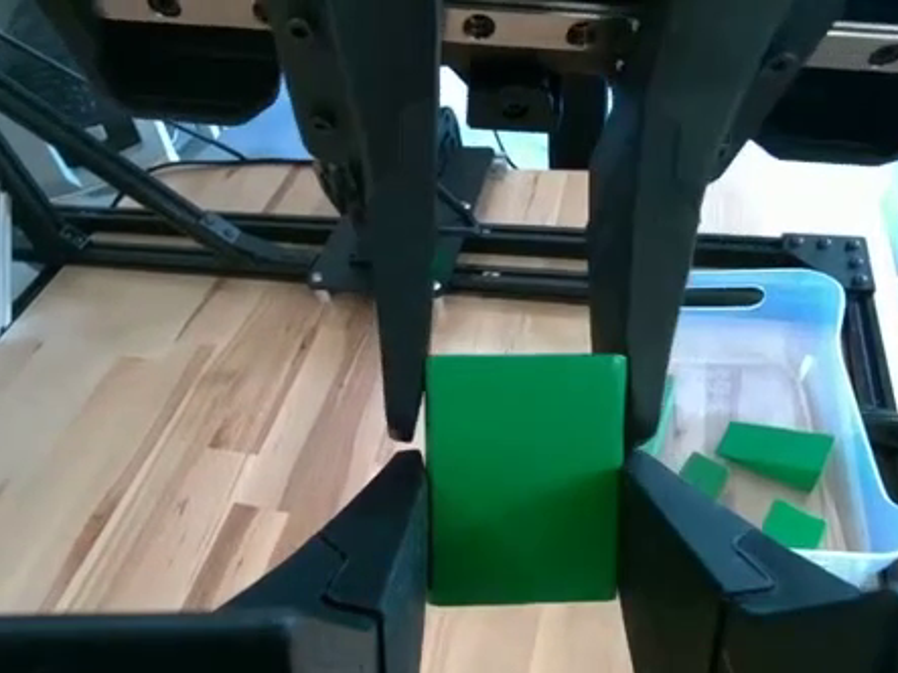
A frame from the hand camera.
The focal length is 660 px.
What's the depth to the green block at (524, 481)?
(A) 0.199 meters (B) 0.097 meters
B
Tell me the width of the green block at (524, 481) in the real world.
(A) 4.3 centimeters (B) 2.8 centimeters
B
